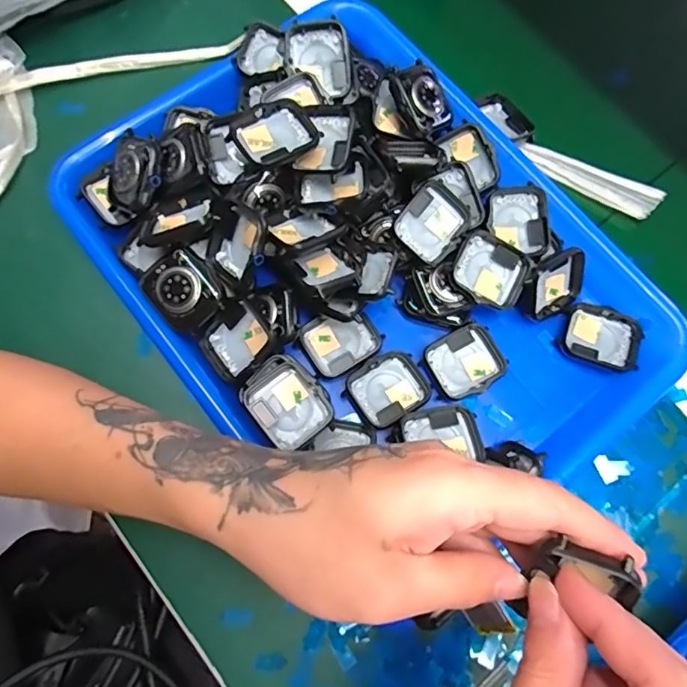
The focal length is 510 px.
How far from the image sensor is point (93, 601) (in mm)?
353

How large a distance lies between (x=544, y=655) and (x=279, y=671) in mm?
154

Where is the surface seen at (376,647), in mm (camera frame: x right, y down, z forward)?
(18, 164, 272)

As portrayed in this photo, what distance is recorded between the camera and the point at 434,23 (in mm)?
2157

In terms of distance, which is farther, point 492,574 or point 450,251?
point 450,251

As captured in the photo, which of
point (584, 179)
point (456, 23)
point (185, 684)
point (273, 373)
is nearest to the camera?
point (273, 373)

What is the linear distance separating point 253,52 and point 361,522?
0.301 m

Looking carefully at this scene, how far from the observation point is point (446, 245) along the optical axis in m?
0.302

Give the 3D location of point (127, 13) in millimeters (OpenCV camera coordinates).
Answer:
(-159, -244, 373)

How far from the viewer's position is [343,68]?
0.307 meters

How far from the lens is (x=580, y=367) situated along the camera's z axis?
0.310 metres

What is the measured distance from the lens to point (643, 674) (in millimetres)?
148

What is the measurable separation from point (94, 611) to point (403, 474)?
0.962 ft

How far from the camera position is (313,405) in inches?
11.14

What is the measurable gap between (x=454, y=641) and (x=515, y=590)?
0.356ft

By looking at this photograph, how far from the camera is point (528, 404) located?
307 millimetres

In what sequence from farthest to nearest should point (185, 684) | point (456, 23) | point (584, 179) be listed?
point (456, 23)
point (584, 179)
point (185, 684)

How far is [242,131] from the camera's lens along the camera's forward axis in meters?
0.286

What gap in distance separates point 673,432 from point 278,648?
263 mm

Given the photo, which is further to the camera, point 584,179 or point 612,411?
point 584,179

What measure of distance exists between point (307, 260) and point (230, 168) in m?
0.074

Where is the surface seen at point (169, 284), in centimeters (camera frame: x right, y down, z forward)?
(-9.5, -3.2, 27.6)

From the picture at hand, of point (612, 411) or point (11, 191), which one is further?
point (11, 191)
